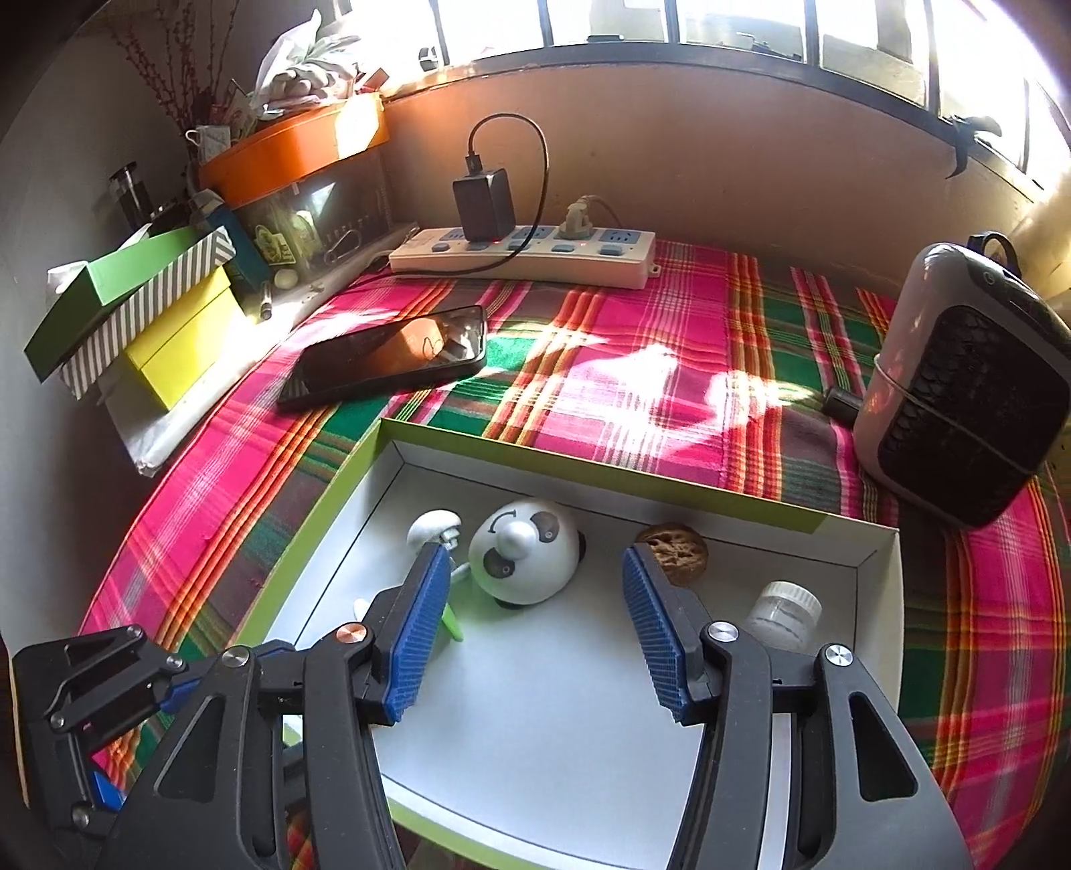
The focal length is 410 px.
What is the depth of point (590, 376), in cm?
23.9
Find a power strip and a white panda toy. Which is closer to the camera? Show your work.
Power strip: at (615, 257), depth ≈ 29.4 cm
White panda toy: at (526, 551), depth ≈ 15.2 cm
Comparison: 15.2 < 29.4
Closer: white panda toy
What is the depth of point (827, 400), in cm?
20.2
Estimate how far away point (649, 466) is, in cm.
19.4
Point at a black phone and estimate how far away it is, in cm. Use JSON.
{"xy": [433, 349], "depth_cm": 26.5}
